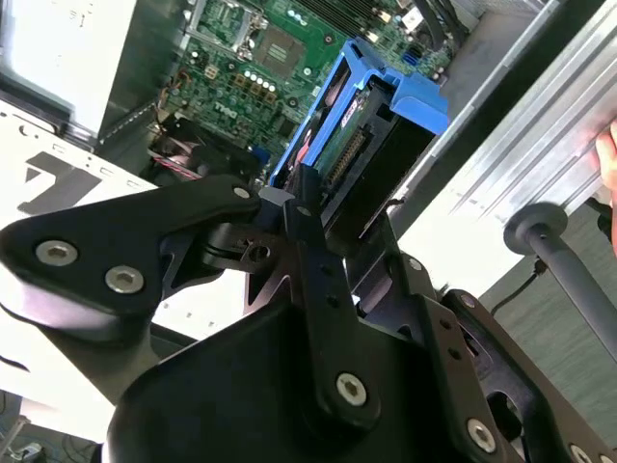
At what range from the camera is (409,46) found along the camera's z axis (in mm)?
387

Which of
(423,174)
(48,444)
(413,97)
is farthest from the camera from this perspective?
(48,444)

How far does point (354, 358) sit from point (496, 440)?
0.097 ft

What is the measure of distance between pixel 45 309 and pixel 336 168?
9.6cm

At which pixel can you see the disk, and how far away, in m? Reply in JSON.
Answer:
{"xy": [381, 116], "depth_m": 0.124}

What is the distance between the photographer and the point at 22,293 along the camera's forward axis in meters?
0.061

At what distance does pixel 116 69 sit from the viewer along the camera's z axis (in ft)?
0.910

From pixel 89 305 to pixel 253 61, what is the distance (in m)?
0.388

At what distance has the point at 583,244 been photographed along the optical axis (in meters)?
1.564

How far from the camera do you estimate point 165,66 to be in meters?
0.394

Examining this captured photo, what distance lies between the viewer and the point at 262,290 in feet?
0.346

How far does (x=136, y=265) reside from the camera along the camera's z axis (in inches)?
2.82

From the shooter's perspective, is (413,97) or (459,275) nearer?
(413,97)

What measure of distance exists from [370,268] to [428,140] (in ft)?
0.152

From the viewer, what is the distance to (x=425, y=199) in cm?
30.7

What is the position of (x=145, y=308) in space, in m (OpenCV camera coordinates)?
(-0.028, 0.014, 0.066)

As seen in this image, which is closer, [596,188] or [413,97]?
[413,97]

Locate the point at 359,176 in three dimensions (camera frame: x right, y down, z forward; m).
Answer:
(0.018, -0.018, 0.129)
